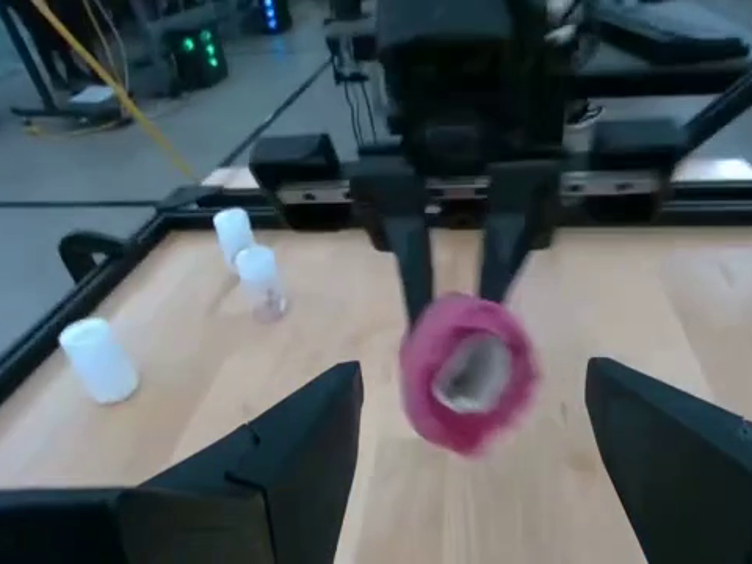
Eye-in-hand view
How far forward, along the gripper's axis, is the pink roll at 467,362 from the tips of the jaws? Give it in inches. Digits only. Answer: 1.2
